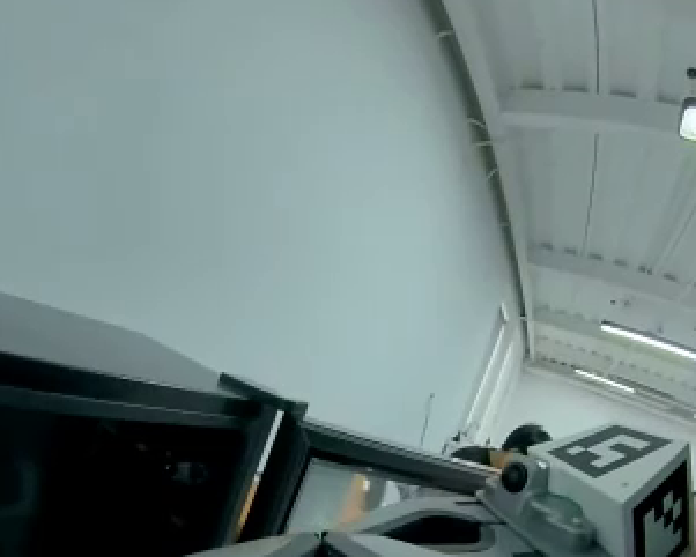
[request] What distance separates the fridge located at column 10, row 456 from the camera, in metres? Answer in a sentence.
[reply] That's 0.30m.
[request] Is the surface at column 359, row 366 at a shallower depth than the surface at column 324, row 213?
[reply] no
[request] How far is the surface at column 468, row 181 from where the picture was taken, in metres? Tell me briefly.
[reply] Depth: 2.18m.
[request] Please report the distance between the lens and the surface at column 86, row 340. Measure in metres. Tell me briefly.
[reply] Maybe 0.31m.
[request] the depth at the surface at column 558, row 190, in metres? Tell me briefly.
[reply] About 2.53m from the camera.
